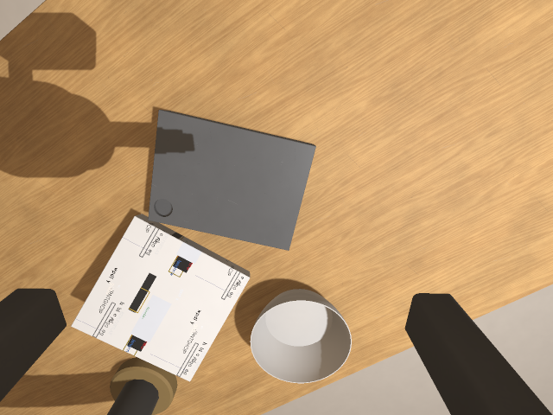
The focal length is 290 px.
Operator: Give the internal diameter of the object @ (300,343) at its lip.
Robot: around 4.6 in
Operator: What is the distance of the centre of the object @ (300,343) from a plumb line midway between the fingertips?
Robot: around 8.1 in
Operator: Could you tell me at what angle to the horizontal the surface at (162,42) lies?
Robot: around 0 degrees
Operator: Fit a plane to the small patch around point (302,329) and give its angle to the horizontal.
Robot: around 0 degrees
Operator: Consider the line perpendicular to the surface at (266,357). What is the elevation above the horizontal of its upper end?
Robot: around 16 degrees
